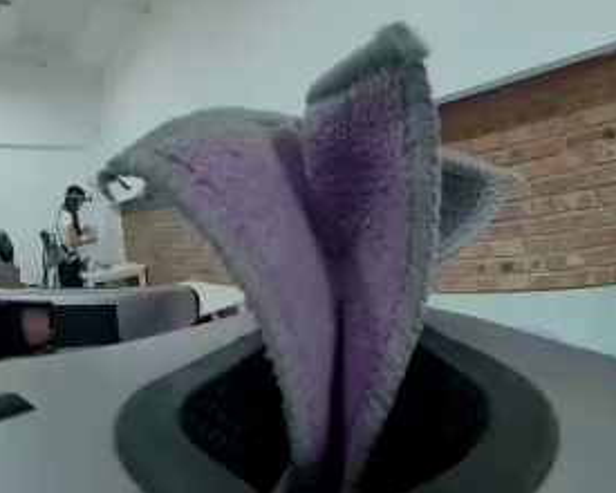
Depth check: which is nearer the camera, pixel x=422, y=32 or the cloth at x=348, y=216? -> the cloth at x=348, y=216
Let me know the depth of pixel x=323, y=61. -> 47 in
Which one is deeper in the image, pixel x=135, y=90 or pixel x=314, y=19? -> pixel x=135, y=90
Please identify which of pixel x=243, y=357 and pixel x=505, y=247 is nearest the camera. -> pixel x=243, y=357
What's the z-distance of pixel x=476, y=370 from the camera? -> 3 in
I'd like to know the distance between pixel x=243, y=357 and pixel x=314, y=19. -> 56 in
